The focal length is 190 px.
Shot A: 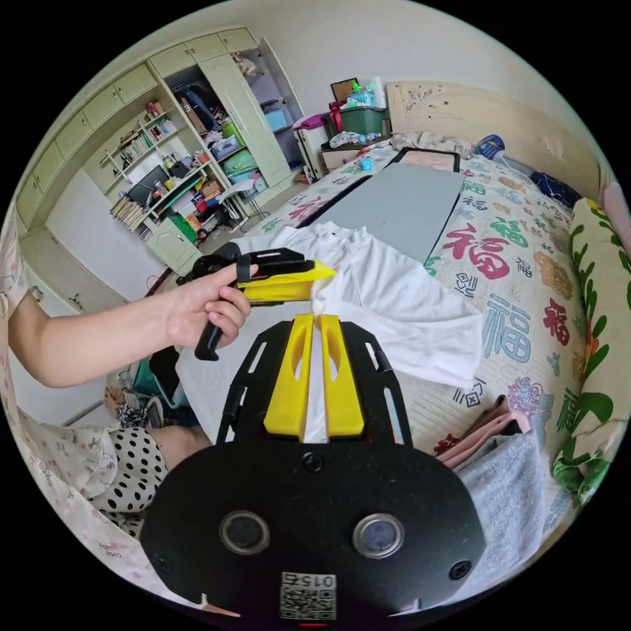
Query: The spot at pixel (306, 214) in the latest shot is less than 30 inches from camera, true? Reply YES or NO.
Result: NO
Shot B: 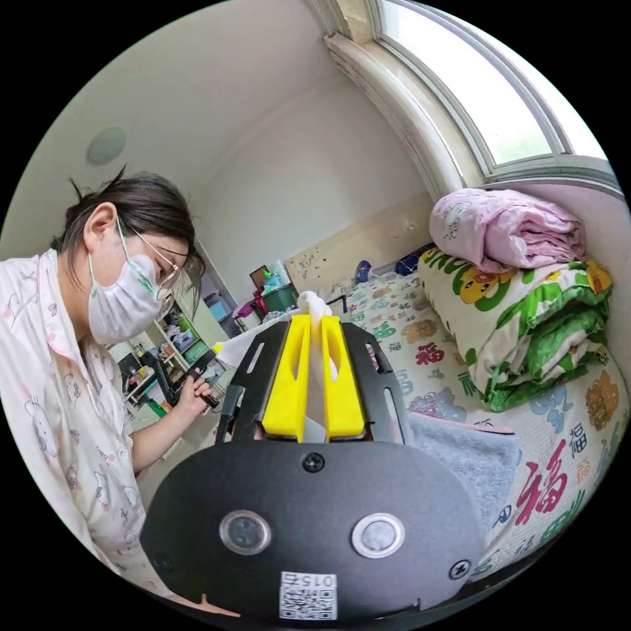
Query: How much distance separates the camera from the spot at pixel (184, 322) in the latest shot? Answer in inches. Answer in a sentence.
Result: It's 127.3 inches away.
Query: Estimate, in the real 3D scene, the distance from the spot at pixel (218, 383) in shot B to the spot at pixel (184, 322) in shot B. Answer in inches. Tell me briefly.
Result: Approximately 55.9 inches.
